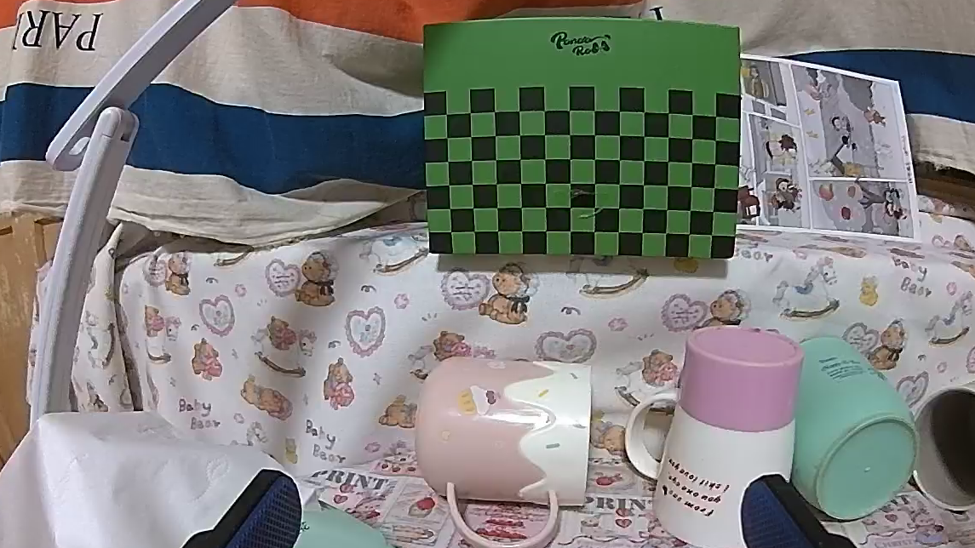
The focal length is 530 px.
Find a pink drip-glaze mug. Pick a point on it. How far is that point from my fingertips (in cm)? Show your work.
Where the fingertips would meet: pixel (515, 461), depth ≈ 13.1 cm
Pink drip-glaze mug: pixel (502, 430), depth ≈ 26.2 cm
Ahead = object depth - fingertip depth = 26.2 - 13.1 = 13.1 cm
Right of the fingertips ≈ -0.7 cm
Down from the fingertips ≈ 1.9 cm
Distance = √(ahead² + right² + down²) = √(13.1² + (-0.7)² + 1.9²) = 13.3 cm
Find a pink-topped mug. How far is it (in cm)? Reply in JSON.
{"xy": [730, 437], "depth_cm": 23.7}
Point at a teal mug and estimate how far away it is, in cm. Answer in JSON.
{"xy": [852, 425], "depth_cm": 23.0}
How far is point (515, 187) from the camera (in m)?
0.276
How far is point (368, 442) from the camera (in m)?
0.337
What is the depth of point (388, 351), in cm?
32.4
